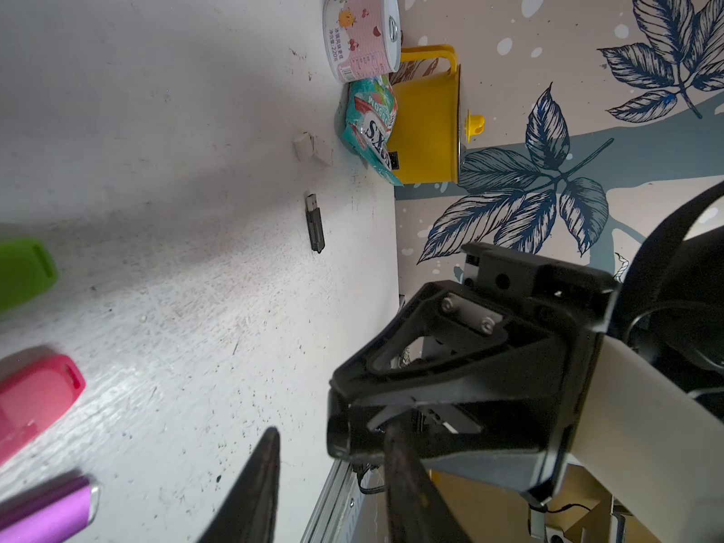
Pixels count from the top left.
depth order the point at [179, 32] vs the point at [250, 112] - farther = the point at [250, 112]
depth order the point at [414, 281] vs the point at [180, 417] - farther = the point at [414, 281]
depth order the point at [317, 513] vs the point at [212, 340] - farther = the point at [317, 513]
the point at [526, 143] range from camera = 580 mm
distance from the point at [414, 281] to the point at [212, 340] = 609 mm
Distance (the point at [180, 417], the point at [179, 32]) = 183 mm
